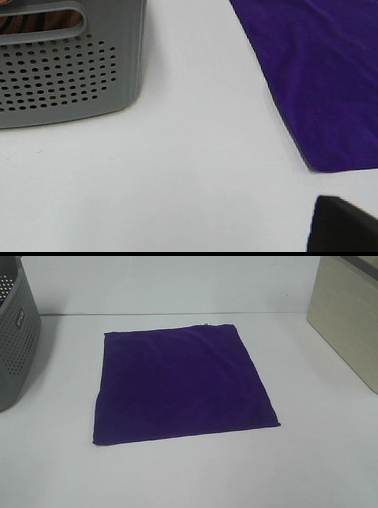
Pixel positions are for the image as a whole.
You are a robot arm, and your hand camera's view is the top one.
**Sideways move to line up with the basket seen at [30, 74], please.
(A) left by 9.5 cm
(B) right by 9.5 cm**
A

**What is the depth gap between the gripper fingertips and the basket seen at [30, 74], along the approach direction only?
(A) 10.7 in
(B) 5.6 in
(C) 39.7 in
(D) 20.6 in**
A

